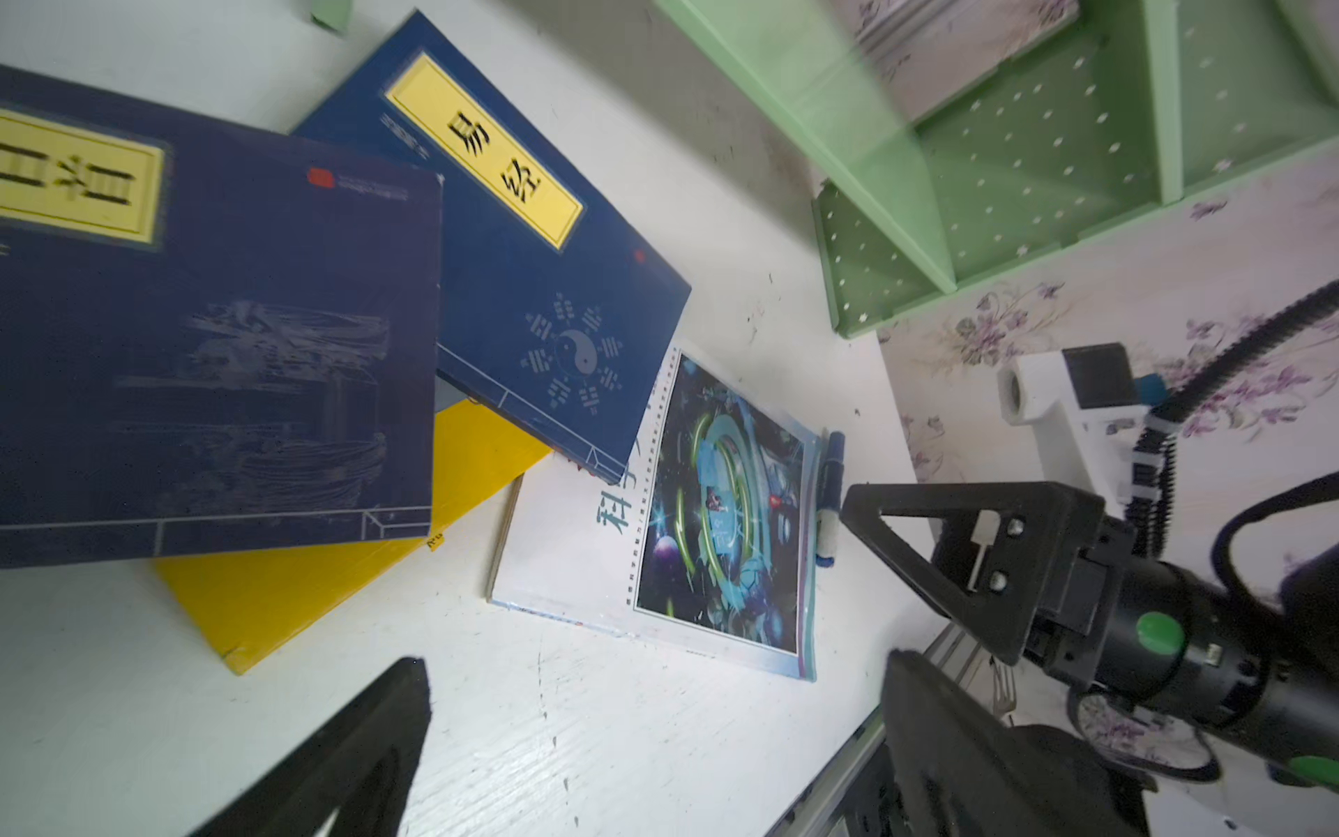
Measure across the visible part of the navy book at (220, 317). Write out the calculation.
Physical span ≈ 12.9 cm
Opposite edges: (220, 121), (220, 551)
Span in pixels = 551 - 121 = 430 px
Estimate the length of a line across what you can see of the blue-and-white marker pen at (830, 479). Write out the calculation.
Physical span ≈ 12.9 cm
Opposite edges: (824, 566), (834, 431)
Span in pixels = √((834 - 824)² + (566 - 431)²) = 135 px
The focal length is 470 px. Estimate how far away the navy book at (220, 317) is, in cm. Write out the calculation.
Depth = focal length · physical span / span in pixels = 470 · 12.9 / 430 = 14.1 cm
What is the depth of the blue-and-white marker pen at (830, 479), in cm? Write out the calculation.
Depth = focal length · physical span / span in pixels = 470 · 12.9 / 135 = 44.9 cm
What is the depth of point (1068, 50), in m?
0.426
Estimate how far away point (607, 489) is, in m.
0.271
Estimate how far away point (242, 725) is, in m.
0.151
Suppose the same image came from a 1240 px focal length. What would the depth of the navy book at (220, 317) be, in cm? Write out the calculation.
Depth = focal length · physical span / span in pixels = 1240 · 12.9 / 430 = 37.2 cm
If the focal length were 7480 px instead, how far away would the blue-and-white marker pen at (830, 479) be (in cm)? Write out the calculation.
Depth = focal length · physical span / span in pixels = 7480 · 12.9 / 135 = 714.8 cm
